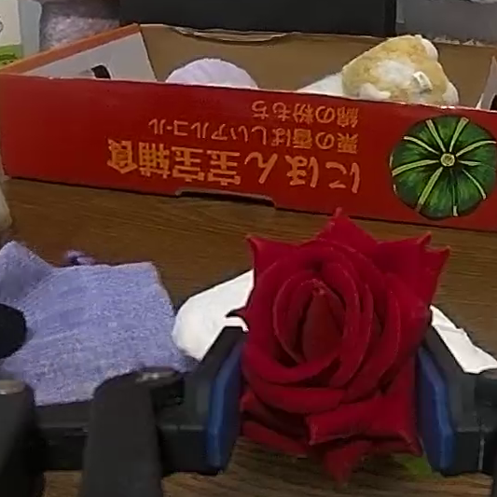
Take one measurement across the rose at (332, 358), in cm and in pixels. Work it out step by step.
Physical size ~ 5.0 cm
Edges: (319, 458), (352, 224)
Apparent size = sqrt((352 - 319)**2 + (458 - 224)**2) = 236 px
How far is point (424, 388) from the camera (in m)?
0.117
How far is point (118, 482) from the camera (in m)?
0.067
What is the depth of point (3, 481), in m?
0.068
